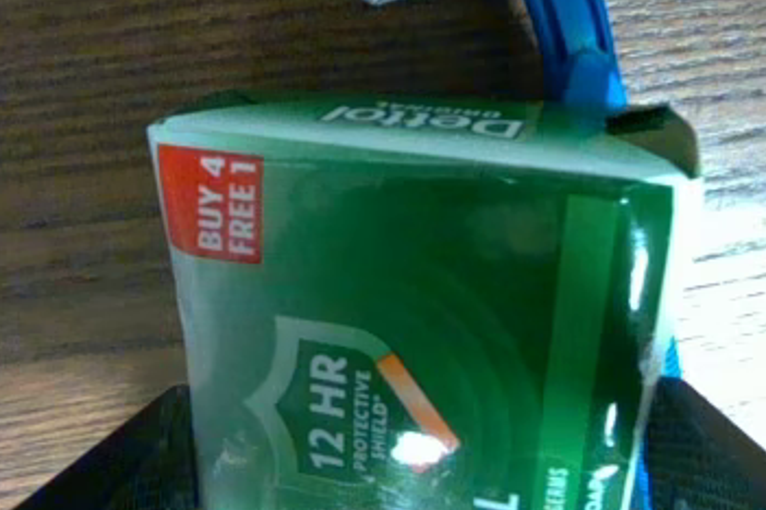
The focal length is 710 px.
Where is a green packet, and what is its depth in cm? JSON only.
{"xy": [431, 256], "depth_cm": 6.9}
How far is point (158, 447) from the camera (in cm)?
7.4
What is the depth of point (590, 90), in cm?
8.7
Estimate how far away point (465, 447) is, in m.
0.074
